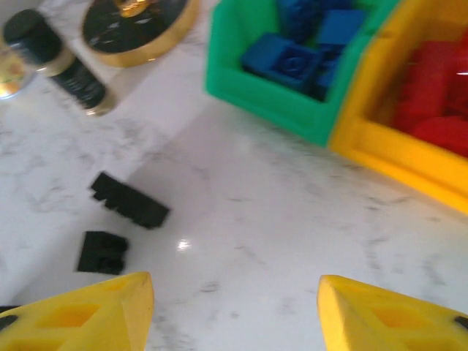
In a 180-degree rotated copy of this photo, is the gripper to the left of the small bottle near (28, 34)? yes
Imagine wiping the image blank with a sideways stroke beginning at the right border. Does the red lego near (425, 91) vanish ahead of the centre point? yes
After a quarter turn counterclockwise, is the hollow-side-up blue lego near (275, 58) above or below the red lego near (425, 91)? below
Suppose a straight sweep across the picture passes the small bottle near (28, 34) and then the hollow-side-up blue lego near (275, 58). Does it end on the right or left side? right
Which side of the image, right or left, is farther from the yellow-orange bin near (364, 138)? left
